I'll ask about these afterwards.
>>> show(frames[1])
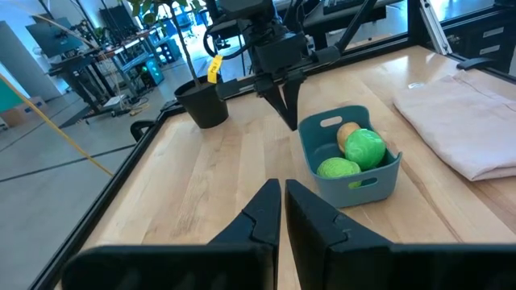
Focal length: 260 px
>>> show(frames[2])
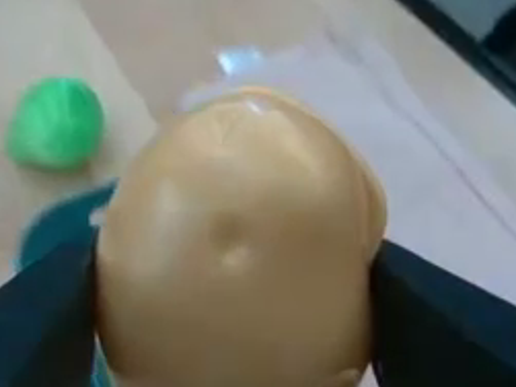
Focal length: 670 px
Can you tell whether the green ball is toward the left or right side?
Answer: left
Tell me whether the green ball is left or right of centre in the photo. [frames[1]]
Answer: right
